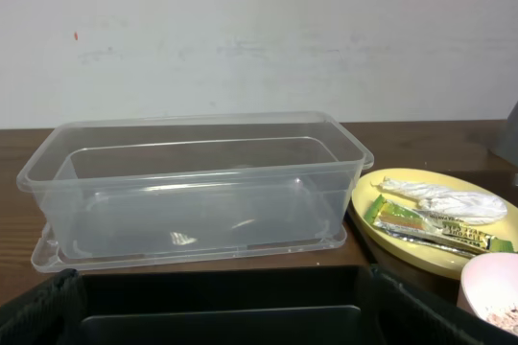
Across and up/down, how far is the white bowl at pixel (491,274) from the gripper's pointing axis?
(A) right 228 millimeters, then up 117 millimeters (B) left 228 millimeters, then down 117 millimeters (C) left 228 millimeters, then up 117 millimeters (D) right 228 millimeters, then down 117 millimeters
(D) right 228 millimeters, then down 117 millimeters
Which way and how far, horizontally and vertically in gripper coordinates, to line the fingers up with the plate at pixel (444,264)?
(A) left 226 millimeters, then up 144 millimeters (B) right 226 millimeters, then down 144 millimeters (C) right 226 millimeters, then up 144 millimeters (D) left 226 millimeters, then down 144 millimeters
(B) right 226 millimeters, then down 144 millimeters
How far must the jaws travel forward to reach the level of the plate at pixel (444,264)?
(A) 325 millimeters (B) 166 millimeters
(B) 166 millimeters
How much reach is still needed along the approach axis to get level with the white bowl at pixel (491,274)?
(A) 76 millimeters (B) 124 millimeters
(B) 124 millimeters
